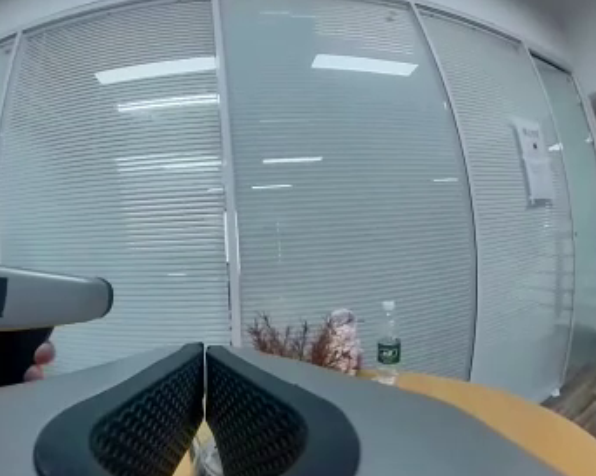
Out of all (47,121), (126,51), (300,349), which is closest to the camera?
(300,349)

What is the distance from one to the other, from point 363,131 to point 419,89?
40.6cm

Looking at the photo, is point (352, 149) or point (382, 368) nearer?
point (382, 368)

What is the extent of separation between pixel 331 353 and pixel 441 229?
0.872 m

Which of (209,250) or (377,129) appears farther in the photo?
(377,129)

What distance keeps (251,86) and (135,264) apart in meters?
0.825

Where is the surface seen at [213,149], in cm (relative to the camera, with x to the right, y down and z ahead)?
(-29.6, -32.7, 89.1)

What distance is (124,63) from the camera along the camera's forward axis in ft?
2.597

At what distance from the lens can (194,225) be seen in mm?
869

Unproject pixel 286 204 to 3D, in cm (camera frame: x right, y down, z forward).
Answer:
(-3.8, -11.8, 95.7)

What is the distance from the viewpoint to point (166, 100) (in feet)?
2.766

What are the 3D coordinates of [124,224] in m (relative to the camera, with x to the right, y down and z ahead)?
(-0.610, -0.042, 0.797)

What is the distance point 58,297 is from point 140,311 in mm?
872

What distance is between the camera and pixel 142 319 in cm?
81.1

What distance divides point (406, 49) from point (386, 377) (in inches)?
53.86

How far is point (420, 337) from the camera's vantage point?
1.098 meters

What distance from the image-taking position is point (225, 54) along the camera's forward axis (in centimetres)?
91.3

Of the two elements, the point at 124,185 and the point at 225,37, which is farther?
the point at 225,37

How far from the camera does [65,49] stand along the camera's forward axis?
702 mm

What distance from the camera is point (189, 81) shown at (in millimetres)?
868

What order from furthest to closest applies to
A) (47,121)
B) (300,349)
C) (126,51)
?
(126,51) > (47,121) > (300,349)

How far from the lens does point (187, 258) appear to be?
861 mm
